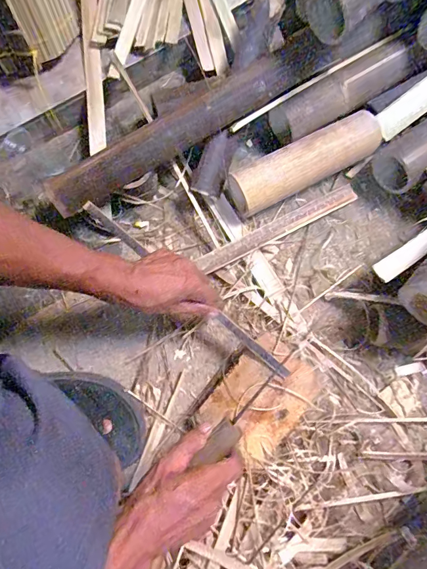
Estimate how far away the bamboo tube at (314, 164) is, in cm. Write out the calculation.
Opposite edges: (230, 198), (380, 127)
True span ~ 25.6 cm
Span in pixels = sqrt((380 - 230)**2 + (198 - 127)**2) = 166 px
Focal length ~ 390 px
Depth = focal length * true span / span in pixels = 390 * 25.6 / 166 = 60.1 cm
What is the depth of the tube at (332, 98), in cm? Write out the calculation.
Opposite edges: (272, 132), (409, 53)
True span ~ 24.8 cm
Span in pixels = sqrt((409 - 272)**2 + (132 - 53)**2) = 158 px
Depth = focal length * true span / span in pixels = 390 * 24.8 / 158 = 61.2 cm
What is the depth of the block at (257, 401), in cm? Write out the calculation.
Opposite edges: (311, 365), (240, 453)
True span ~ 15.7 cm
Span in pixels = sqrt((311 - 240)**2 + (453 - 365)**2) = 113 px
Depth = focal length * true span / span in pixels = 390 * 15.7 / 113 = 54.2 cm
